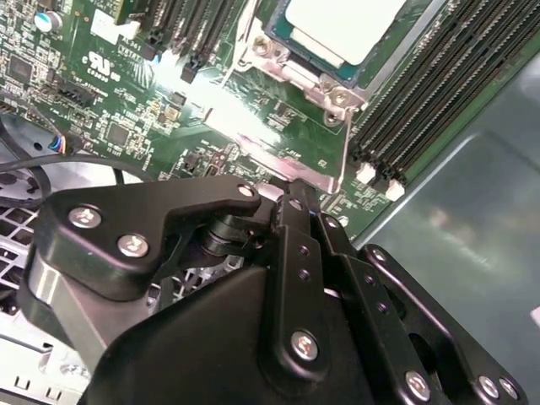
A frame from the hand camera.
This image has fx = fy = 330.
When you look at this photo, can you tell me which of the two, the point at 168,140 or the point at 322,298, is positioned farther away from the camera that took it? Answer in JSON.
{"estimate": "point at 168,140"}
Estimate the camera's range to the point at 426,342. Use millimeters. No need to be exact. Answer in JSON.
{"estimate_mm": 97}
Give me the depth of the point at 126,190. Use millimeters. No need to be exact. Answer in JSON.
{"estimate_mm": 84}
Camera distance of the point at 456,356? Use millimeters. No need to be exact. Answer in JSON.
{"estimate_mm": 87}
